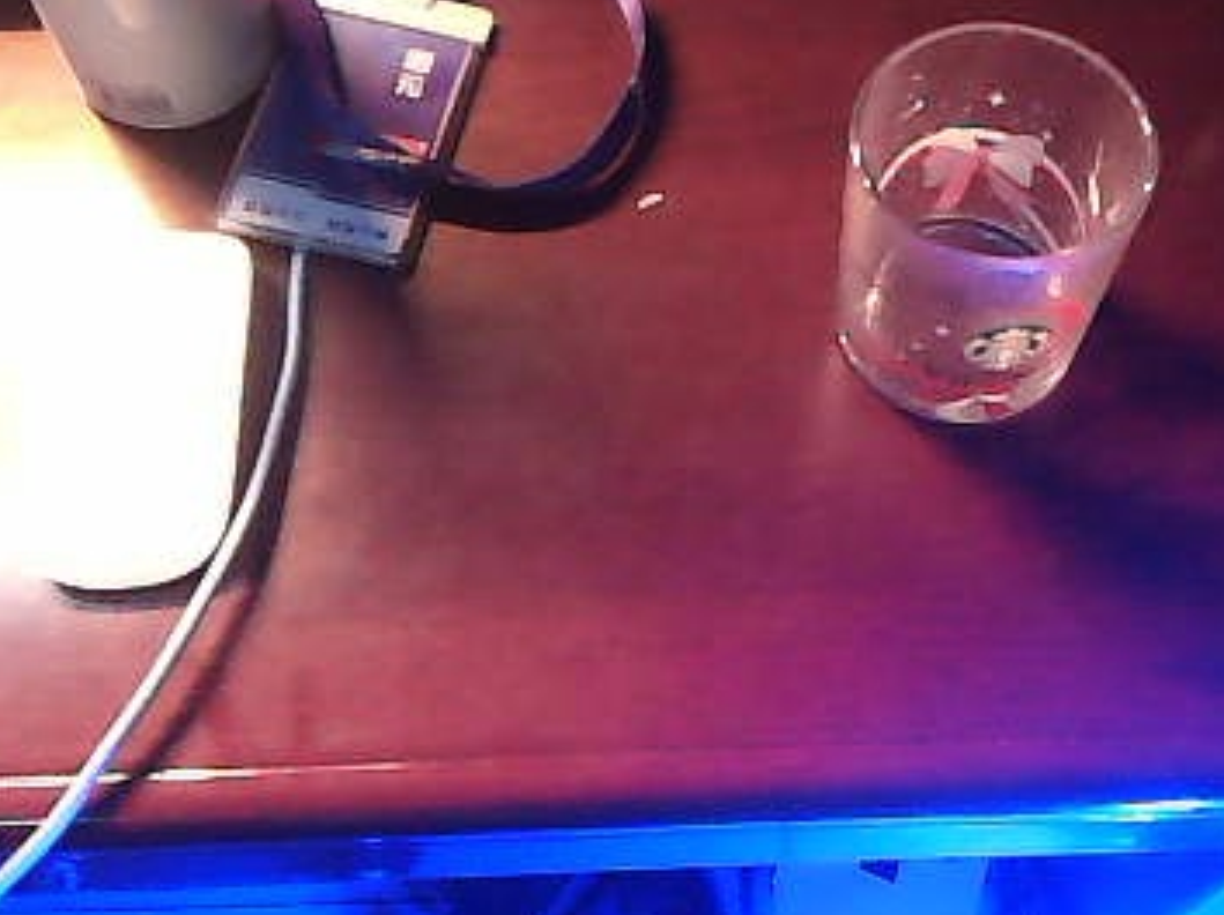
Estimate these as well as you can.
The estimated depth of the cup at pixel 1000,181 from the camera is 44.9 centimeters.
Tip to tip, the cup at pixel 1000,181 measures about 11.2 centimeters.
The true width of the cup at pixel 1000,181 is 7.3 centimeters.
